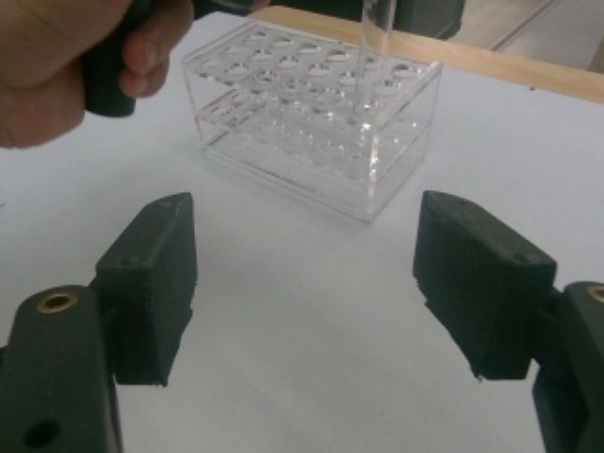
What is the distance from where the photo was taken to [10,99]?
13.4 centimetres

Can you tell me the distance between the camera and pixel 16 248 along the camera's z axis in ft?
0.853

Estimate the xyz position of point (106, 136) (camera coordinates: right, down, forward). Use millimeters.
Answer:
(-171, -79, 348)

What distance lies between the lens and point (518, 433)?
17.7 centimetres

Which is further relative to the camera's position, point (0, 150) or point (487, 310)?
point (0, 150)

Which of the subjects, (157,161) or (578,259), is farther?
(157,161)

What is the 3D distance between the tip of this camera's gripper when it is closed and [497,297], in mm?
49

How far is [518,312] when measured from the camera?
77mm

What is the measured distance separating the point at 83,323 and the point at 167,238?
0.024 m

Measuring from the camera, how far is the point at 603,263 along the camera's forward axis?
0.236 meters

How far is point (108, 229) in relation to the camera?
0.884 ft

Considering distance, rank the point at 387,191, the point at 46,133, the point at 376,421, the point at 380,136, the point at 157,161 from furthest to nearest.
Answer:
1. the point at 157,161
2. the point at 387,191
3. the point at 380,136
4. the point at 376,421
5. the point at 46,133

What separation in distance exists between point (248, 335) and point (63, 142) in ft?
0.848

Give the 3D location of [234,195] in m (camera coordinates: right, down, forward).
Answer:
(-0.048, -0.022, 0.289)

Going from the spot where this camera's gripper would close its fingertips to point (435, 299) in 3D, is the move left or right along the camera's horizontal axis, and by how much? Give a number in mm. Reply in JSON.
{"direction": "right", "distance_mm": 29}

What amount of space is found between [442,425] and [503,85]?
30.8 cm

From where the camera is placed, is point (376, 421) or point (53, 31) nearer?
point (53, 31)

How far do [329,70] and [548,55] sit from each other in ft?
6.828

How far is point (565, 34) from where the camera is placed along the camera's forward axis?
2.048 metres

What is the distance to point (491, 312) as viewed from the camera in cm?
7.9

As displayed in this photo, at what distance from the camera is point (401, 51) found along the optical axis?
1.561ft

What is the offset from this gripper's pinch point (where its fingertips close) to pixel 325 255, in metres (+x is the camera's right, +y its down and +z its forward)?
(0.012, 0.011, 0.135)

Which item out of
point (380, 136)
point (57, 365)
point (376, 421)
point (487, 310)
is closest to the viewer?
point (57, 365)

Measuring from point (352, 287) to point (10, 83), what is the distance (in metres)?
0.180

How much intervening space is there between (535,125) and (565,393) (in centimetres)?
31.3

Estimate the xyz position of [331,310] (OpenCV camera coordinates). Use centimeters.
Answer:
(1.5, 4.5, 22.2)

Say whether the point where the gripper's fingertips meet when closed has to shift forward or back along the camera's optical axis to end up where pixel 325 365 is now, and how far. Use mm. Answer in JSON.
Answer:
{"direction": "forward", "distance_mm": 88}
